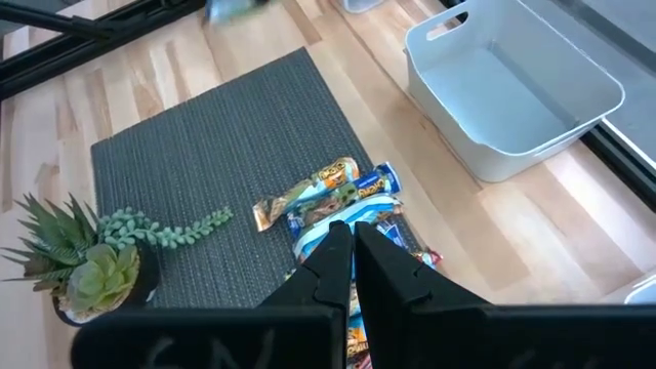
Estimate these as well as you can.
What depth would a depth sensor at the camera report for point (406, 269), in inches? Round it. 3 in.
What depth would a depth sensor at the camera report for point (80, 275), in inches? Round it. 13 in.
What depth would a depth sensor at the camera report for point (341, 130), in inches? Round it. 17 in.
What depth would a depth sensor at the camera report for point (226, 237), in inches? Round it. 16 in.
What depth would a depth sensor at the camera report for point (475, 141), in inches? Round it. 13 in.
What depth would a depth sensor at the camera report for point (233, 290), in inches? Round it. 15 in.
